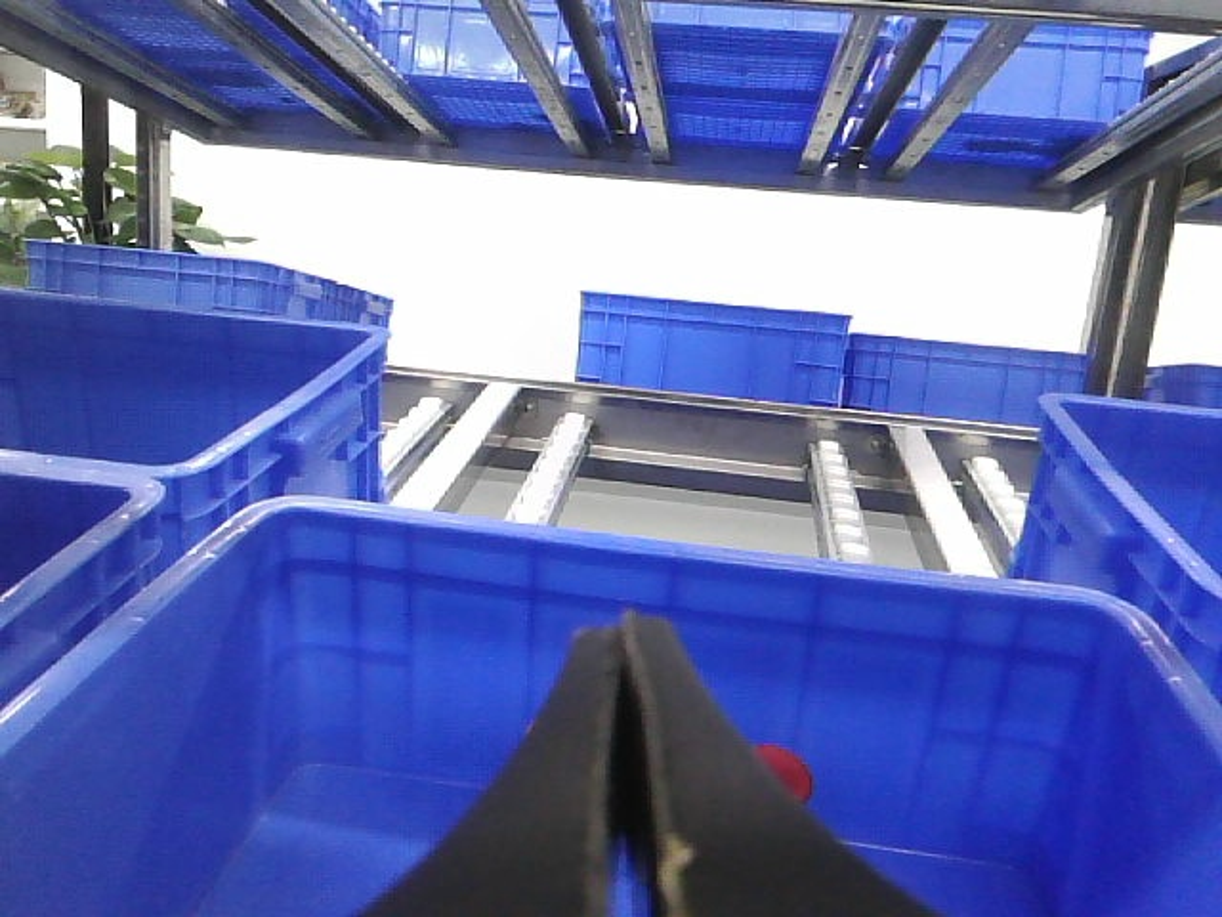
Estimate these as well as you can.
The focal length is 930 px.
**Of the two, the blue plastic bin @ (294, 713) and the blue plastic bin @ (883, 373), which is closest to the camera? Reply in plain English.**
It's the blue plastic bin @ (294, 713).

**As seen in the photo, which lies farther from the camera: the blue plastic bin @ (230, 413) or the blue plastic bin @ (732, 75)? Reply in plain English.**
The blue plastic bin @ (732, 75) is the more distant one.

